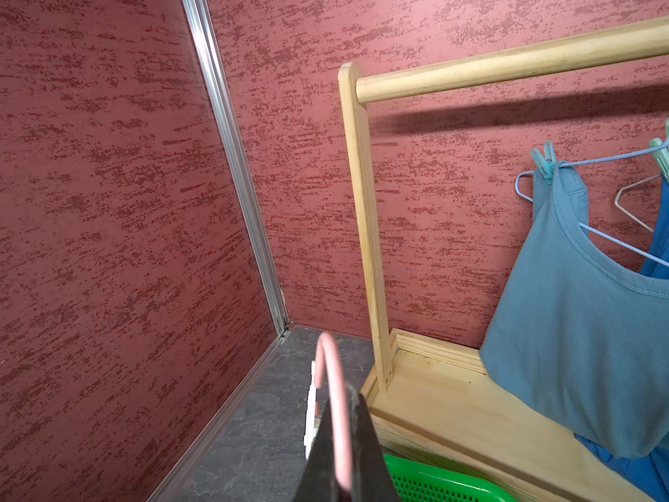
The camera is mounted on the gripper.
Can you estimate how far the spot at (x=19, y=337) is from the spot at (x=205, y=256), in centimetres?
I'd say 30.2 cm.

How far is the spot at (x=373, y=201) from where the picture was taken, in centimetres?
I'd say 45.6 cm.

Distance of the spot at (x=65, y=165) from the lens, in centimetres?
42.4 cm from the camera.

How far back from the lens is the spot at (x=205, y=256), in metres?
It's about 0.647 m away.

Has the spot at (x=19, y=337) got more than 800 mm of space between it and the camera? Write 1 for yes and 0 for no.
0

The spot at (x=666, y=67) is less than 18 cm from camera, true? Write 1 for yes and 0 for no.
0

